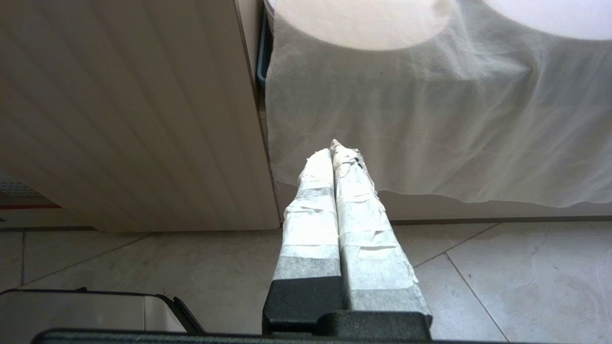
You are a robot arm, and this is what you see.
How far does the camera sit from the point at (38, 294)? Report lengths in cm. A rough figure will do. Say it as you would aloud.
Forty-three centimetres
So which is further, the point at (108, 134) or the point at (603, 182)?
The point at (603, 182)
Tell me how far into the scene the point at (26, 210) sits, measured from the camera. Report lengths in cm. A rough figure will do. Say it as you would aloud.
Sixty-four centimetres
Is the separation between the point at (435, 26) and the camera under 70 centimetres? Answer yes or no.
Yes
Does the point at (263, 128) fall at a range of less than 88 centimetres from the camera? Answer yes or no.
Yes
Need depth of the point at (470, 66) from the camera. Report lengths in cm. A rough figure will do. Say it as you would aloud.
Thirty-six centimetres
